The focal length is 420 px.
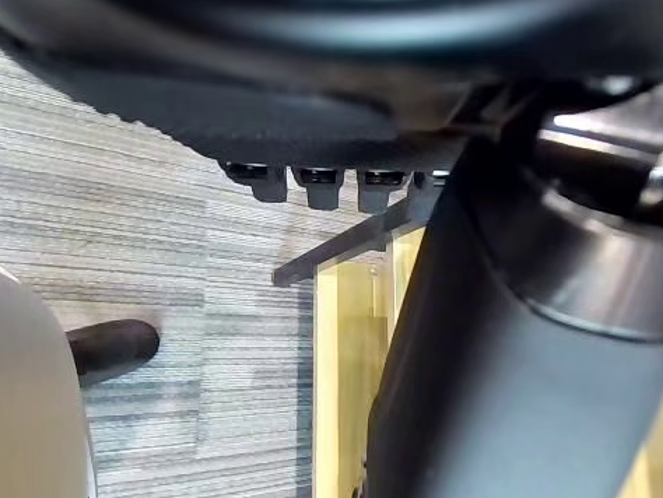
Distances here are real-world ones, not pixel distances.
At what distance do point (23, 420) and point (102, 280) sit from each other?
388mm

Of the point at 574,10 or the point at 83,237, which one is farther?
the point at 83,237

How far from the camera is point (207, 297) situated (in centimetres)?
56.4

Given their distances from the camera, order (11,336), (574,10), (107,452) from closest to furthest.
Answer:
(574,10), (11,336), (107,452)

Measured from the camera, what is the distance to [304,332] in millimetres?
615

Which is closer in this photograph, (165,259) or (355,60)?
(355,60)

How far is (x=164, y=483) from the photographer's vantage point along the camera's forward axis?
507mm

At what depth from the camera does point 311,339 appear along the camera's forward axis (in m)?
0.617

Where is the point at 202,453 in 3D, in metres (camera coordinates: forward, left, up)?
(0.528, 0.163, -0.259)

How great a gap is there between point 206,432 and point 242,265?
0.729ft

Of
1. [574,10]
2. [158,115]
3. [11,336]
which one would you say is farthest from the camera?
[11,336]

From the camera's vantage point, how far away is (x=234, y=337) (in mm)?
569

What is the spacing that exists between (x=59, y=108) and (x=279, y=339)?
39.5 cm

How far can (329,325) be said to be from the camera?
525 mm

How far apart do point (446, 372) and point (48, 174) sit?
22.99 inches

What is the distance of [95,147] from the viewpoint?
21.04 inches

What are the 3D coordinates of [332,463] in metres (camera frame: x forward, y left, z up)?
(0.497, -0.001, -0.261)

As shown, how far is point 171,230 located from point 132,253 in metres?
0.055

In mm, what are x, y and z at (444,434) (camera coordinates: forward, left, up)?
(47, -13, -22)

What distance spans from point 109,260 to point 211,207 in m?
0.141

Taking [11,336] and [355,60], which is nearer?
[355,60]

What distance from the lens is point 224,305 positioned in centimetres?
57.1

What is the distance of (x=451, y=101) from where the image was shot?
0.046m
